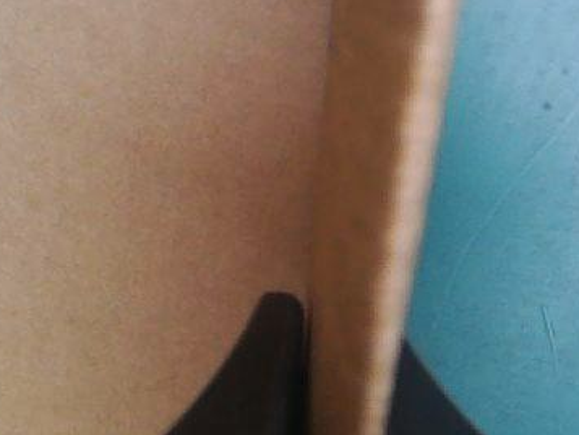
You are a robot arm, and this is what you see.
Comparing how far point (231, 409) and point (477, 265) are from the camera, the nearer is point (231, 409).
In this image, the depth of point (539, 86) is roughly 19.9 centimetres.
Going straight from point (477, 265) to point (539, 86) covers 4.9 centimetres.
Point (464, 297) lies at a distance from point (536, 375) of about 2.7 centimetres.
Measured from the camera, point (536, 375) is 21.4 centimetres away.
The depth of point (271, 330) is 10.6 centimetres.
